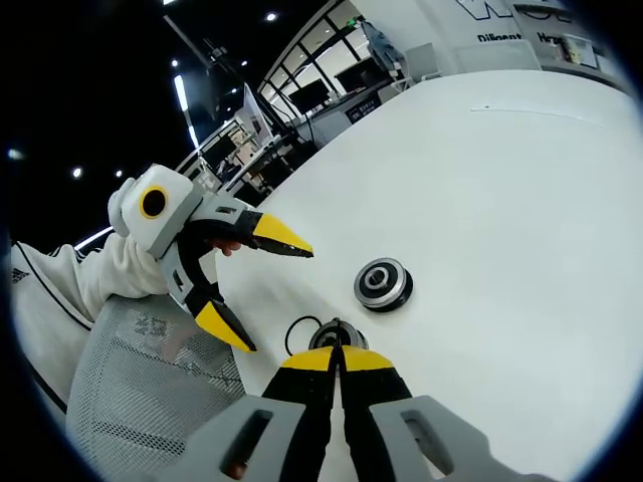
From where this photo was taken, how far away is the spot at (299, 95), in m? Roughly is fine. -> Roughly 2.09 m.
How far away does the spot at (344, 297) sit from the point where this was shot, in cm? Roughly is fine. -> Roughly 18 cm.
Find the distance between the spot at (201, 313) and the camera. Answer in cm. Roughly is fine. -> Roughly 13 cm.
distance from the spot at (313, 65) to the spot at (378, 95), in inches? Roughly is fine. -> Roughly 91 in.
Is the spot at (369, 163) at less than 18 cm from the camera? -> Nope.
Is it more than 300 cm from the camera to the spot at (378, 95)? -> Nope.
